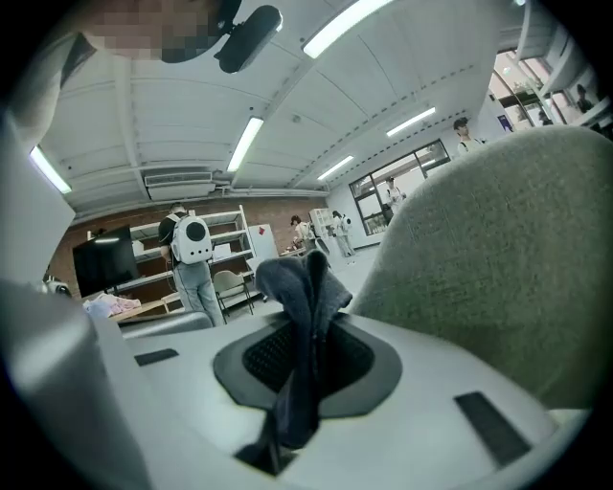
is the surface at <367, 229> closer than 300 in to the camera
yep
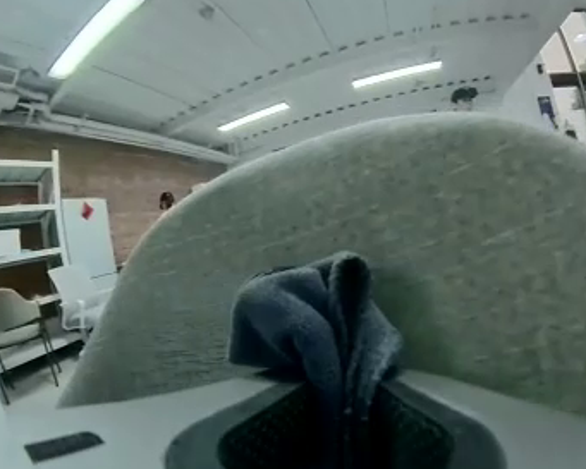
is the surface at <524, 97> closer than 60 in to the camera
nope
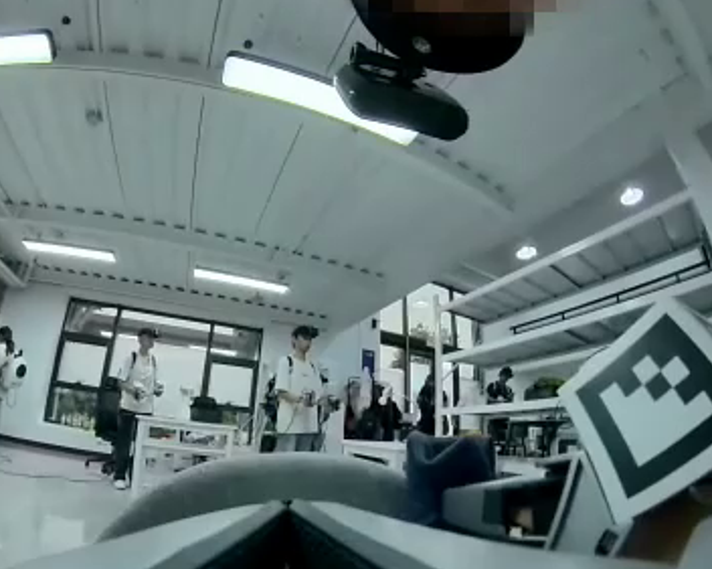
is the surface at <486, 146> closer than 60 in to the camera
nope
